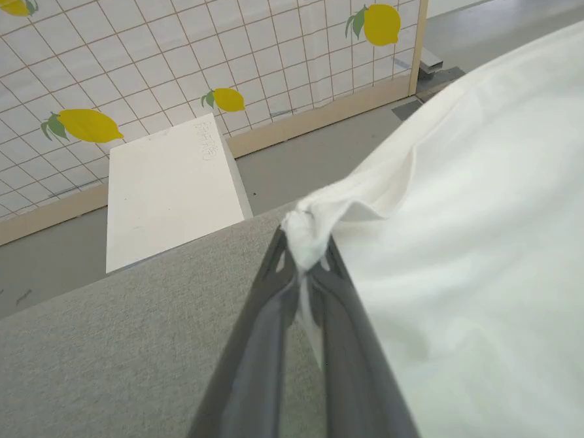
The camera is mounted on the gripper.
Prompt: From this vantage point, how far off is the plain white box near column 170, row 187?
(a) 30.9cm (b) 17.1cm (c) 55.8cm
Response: (c) 55.8cm

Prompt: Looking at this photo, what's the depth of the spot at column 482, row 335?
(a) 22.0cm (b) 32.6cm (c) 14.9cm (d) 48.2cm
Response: (c) 14.9cm

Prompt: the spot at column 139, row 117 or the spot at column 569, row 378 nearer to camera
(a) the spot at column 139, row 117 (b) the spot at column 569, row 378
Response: (b) the spot at column 569, row 378

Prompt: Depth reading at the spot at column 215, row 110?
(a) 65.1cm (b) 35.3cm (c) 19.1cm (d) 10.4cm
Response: (a) 65.1cm

